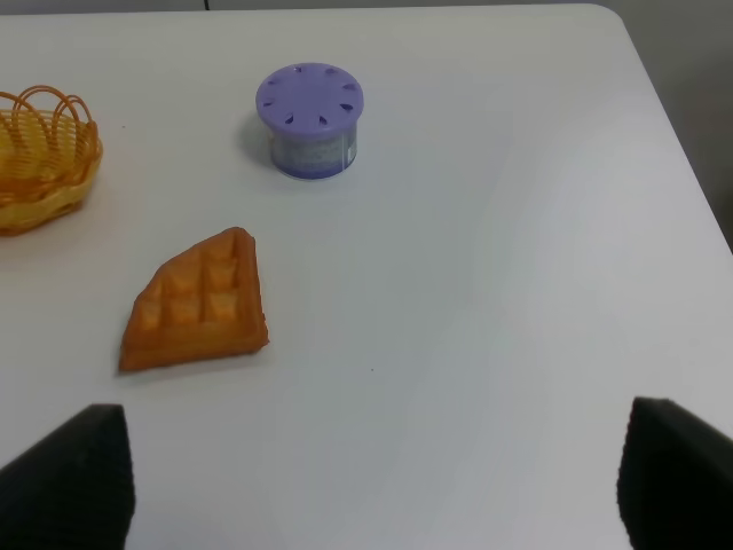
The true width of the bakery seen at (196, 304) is 74 millimeters.
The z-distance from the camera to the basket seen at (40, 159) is 501 millimeters.
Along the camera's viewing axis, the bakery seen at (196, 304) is 409 millimeters out.
